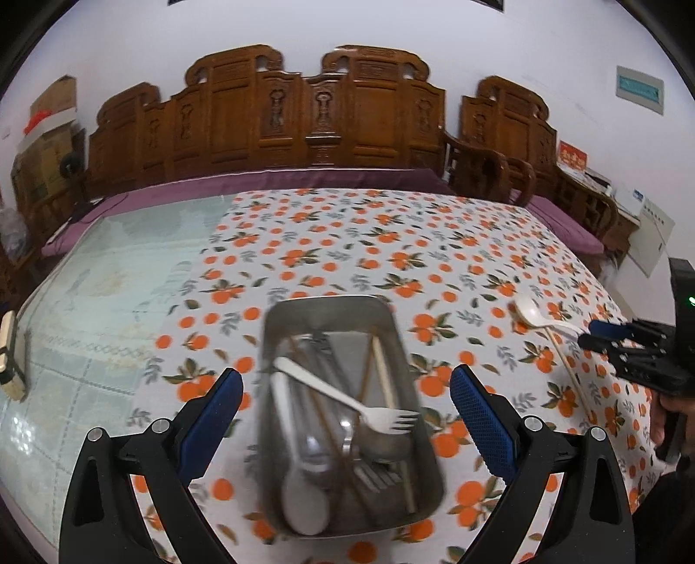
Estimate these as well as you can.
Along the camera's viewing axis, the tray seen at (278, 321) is 26.0 cm out.
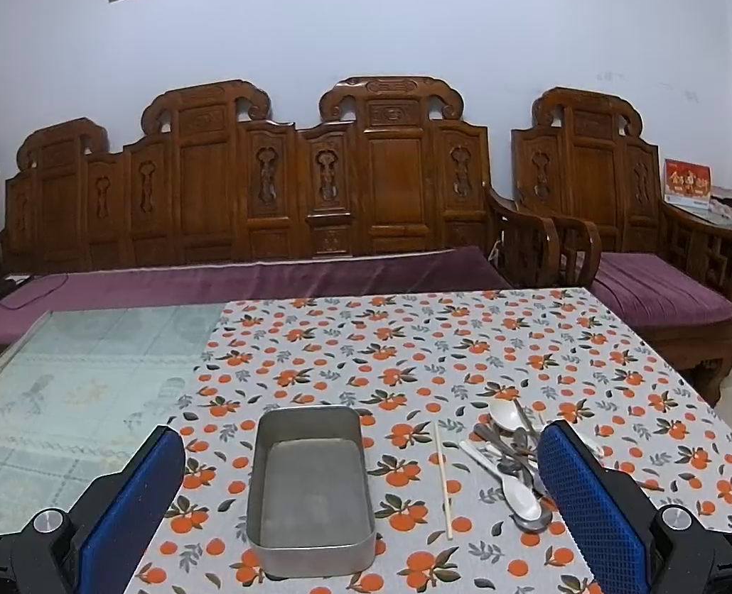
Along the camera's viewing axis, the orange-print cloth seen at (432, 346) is 75.7 cm out.
